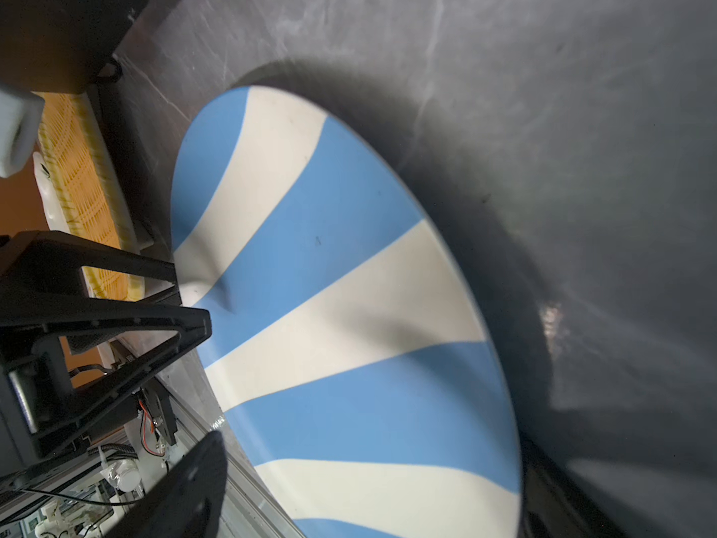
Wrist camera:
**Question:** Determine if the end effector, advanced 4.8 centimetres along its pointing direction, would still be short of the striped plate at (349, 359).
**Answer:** no

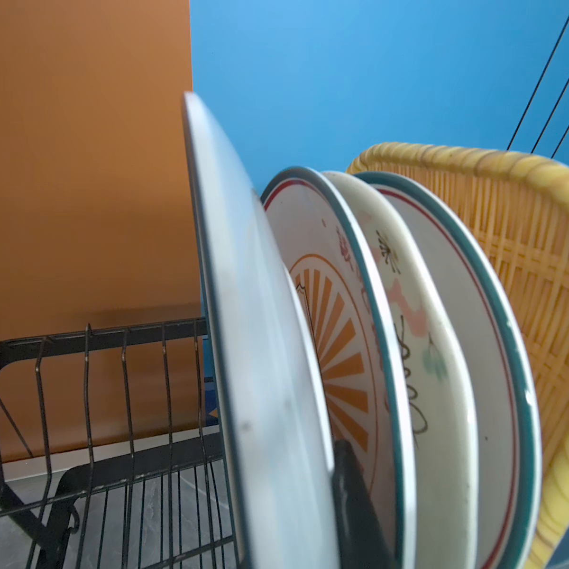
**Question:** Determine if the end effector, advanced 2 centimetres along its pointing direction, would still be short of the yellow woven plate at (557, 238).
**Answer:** yes

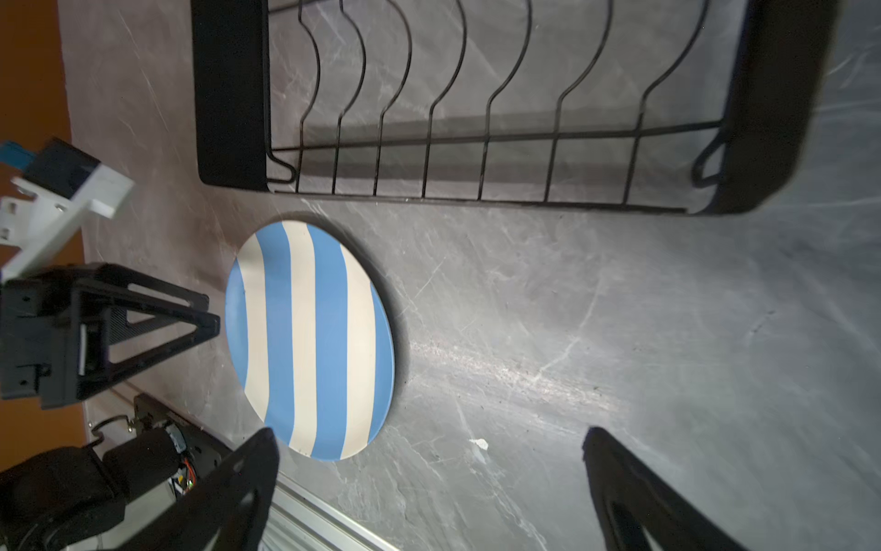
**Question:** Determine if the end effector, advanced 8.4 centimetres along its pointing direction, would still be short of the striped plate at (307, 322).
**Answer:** yes

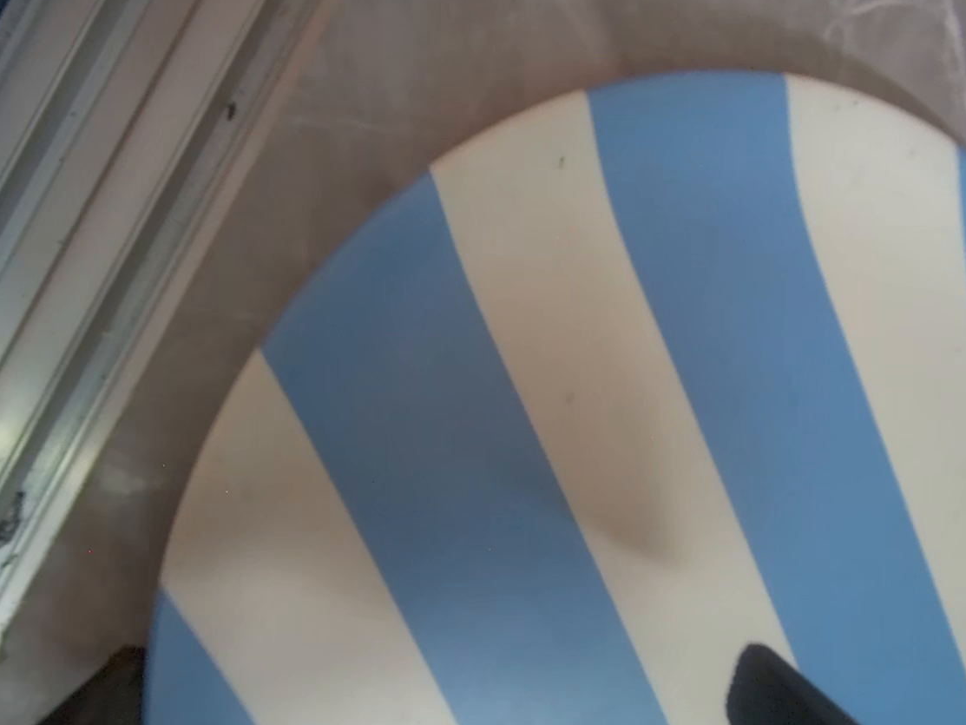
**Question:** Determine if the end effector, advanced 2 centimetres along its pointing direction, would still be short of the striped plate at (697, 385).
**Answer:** yes

